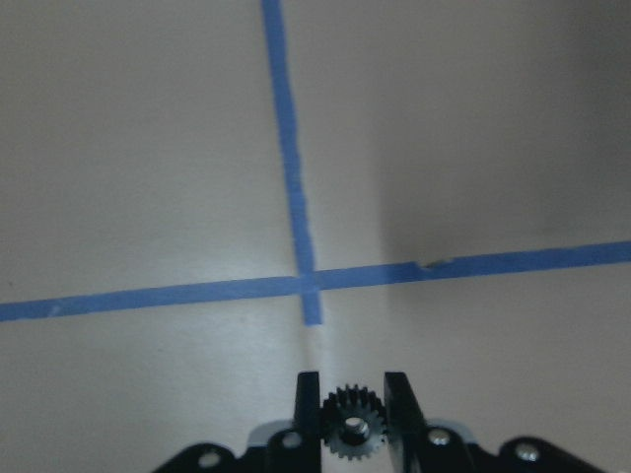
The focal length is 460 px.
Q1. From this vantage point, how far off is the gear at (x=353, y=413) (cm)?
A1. 14.4 centimetres

